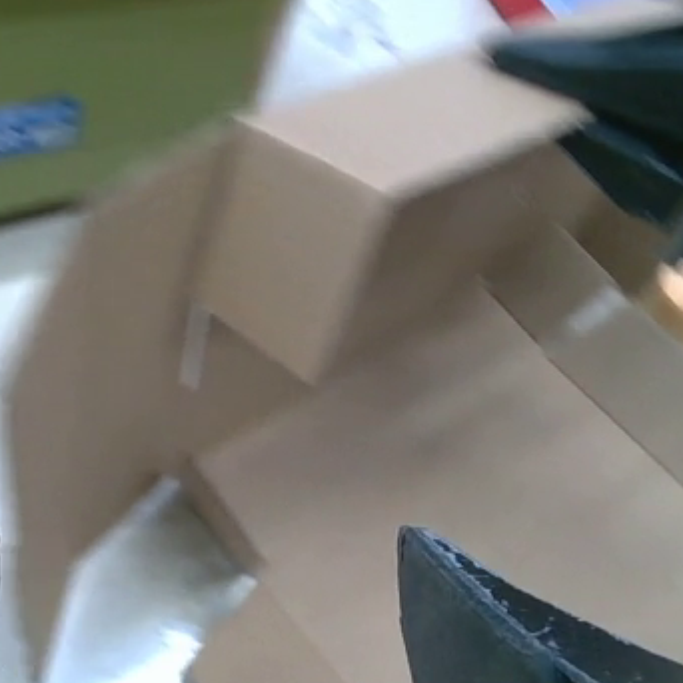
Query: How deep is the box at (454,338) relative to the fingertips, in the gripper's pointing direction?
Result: Roughly 26.8 centimeters ahead of the tips.
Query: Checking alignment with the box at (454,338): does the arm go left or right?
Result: Hmm, right.
